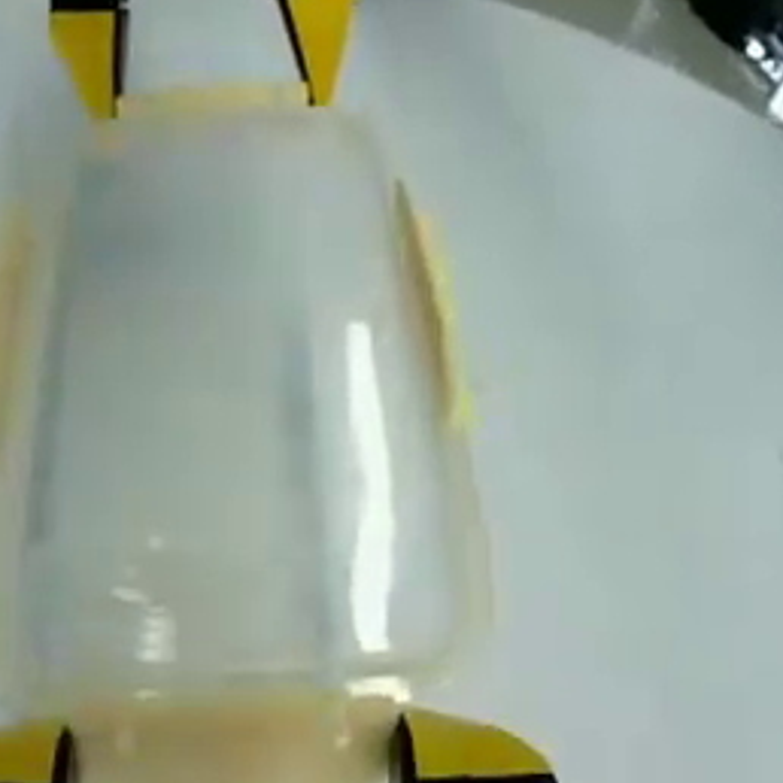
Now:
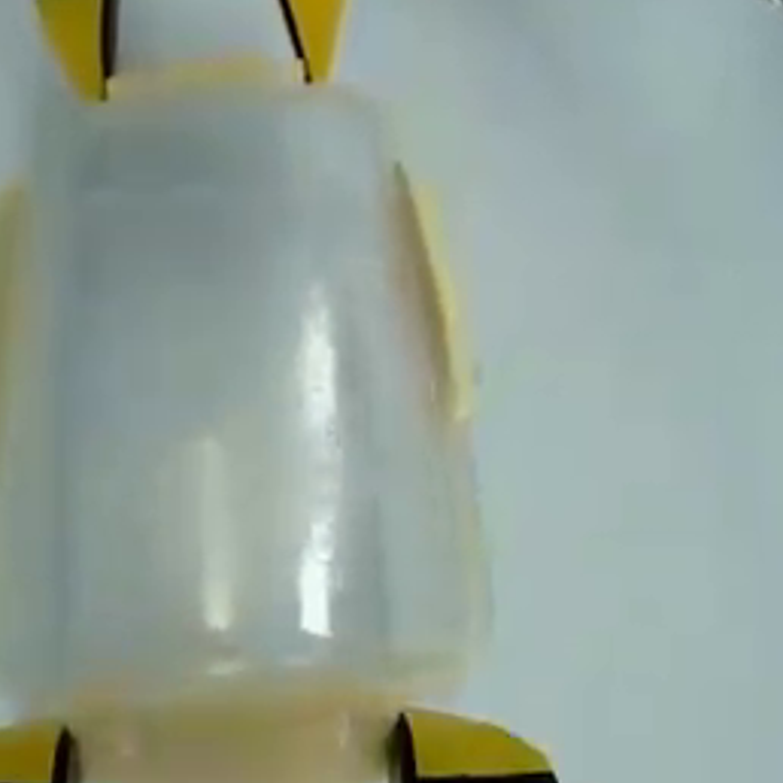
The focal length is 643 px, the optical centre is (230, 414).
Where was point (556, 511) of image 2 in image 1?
hidden
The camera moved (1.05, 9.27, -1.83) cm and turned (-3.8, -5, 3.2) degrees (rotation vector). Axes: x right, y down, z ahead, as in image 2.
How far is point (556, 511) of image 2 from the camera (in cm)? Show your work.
Same point in image 1: hidden, so can't triangulate
Estimated depth: about 22.3 cm
